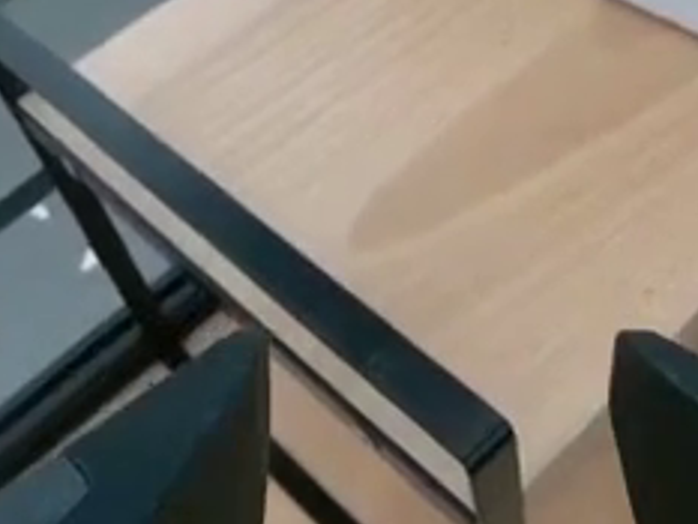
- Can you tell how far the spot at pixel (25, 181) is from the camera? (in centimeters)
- approx. 181.6 centimeters
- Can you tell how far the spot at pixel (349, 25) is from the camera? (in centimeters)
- approx. 28.4 centimeters
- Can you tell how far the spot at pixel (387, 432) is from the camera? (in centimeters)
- approx. 20.1 centimeters
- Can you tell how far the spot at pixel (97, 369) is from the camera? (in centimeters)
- approx. 39.8 centimeters
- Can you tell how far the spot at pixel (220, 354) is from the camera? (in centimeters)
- approx. 10.0 centimeters
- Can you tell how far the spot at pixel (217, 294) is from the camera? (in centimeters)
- approx. 23.8 centimeters
